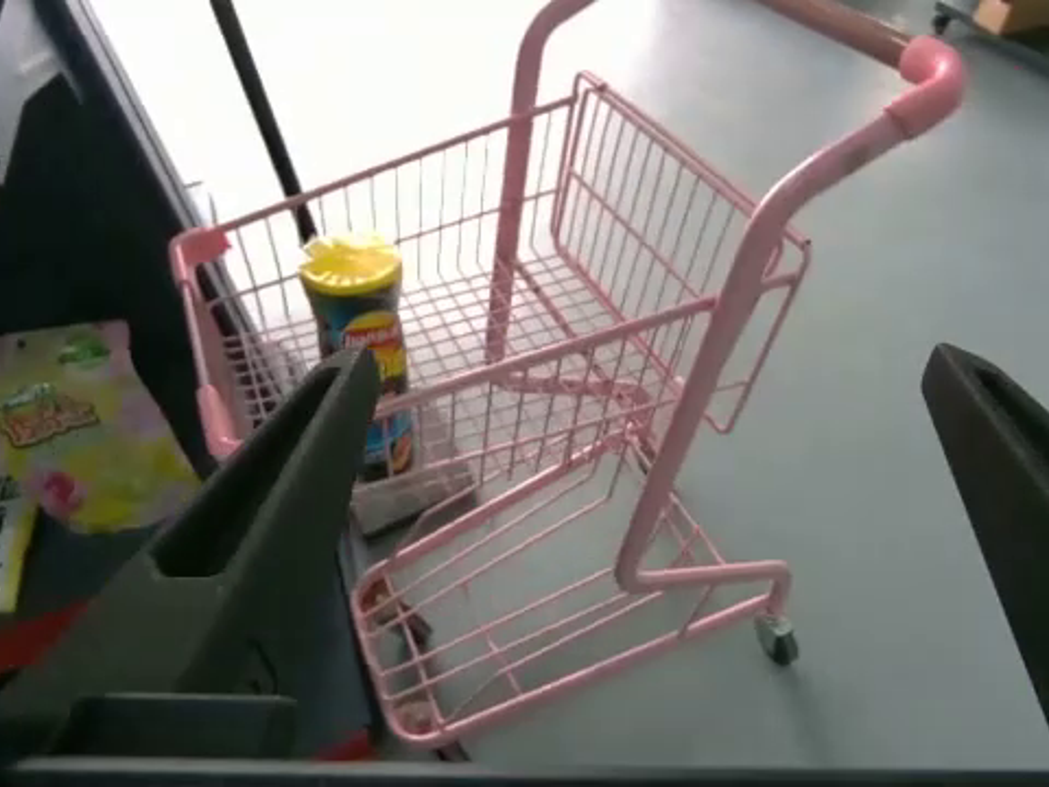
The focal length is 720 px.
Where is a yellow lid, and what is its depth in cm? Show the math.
Position in the image: (355, 261)
Edge pixels: (304, 263), (401, 263)
Apparent span = 401 - 304 = 97 px
True span: about 6.4 cm
Depth = focal length * true span / apparent span = 720 * 6.4 / 97 = 47.5 cm
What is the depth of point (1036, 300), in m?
1.805
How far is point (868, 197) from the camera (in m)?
2.089
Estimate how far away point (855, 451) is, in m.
1.464
